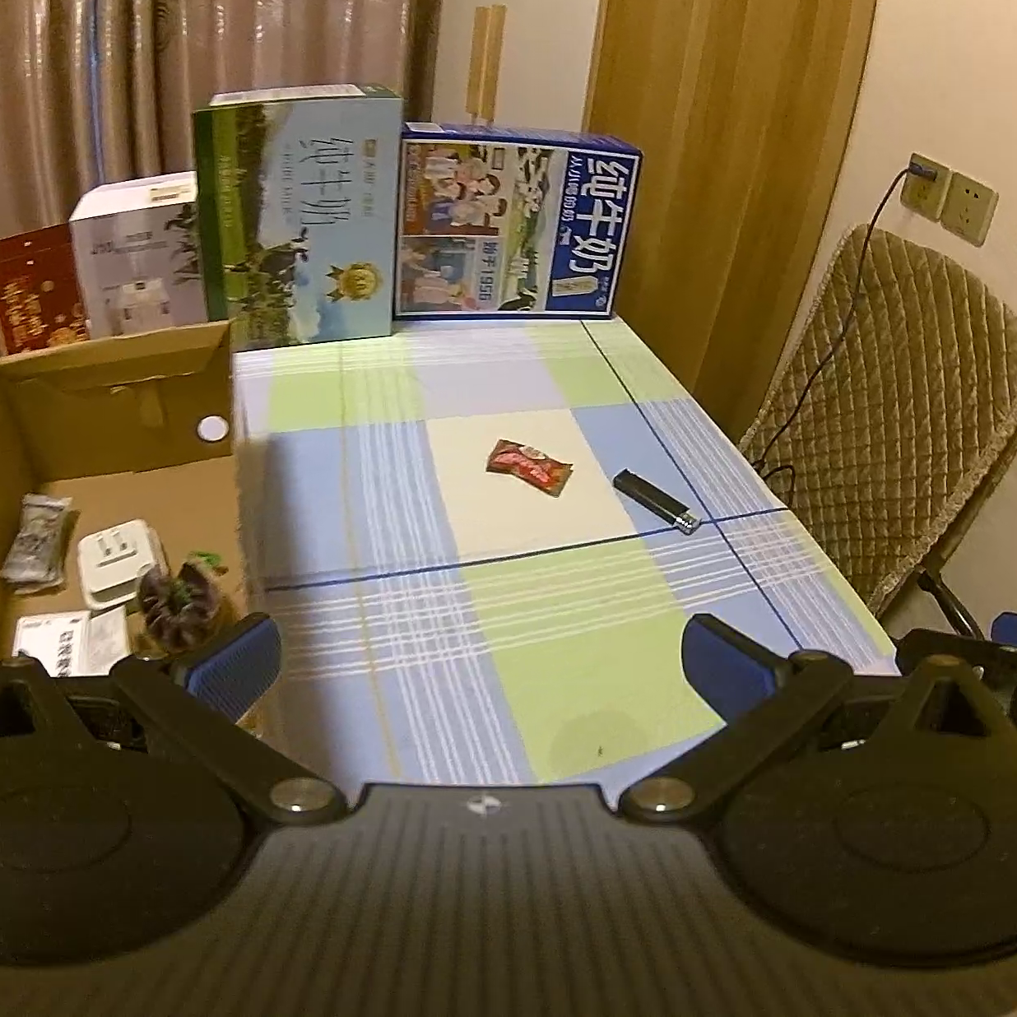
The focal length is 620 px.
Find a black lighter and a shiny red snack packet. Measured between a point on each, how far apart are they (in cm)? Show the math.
Black lighter: at (655, 500), depth ≈ 50.4 cm
Shiny red snack packet: at (530, 466), depth ≈ 52.0 cm
Offset across the image ≈ 10.9 cm
Depth offset = 52.0 - 50.4 = 1.6 cm
Distance = √(offset across the image² + depth offset²) = √(10.9² + 1.6²) = 11.0 cm
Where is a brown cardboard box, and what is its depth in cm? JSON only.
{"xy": [112, 432], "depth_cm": 44.1}
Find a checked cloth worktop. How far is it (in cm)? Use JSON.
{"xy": [499, 606], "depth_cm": 41.8}
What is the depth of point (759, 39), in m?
0.65
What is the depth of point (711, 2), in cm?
60.3
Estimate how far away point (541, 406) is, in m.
0.61
